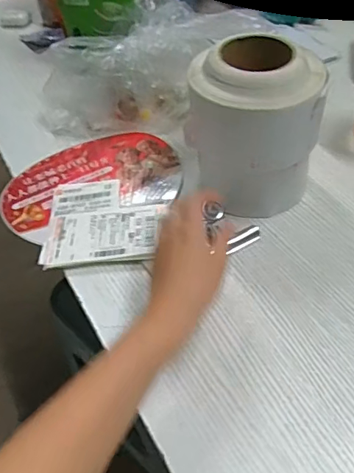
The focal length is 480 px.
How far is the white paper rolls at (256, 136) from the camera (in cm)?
54.9
